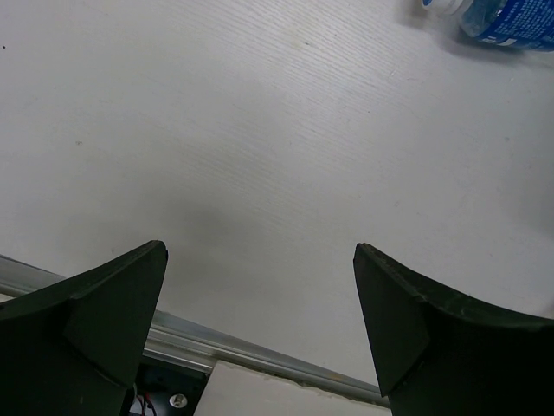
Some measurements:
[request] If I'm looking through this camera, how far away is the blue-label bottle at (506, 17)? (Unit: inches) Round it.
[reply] Depth: 10 inches.
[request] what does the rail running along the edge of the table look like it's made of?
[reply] it looks like it's made of metal, probably aluminum.
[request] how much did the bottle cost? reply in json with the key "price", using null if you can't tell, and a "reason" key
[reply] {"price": null, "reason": "can't tell the price from a photo"}
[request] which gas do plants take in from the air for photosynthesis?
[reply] carbon dioxide
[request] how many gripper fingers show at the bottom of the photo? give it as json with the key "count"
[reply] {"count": 2}
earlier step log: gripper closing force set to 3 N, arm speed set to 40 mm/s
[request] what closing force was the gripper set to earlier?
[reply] 3 N
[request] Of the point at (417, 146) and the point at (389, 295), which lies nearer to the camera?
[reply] I'd say the point at (389, 295).
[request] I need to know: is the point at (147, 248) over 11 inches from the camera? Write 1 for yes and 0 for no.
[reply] 0
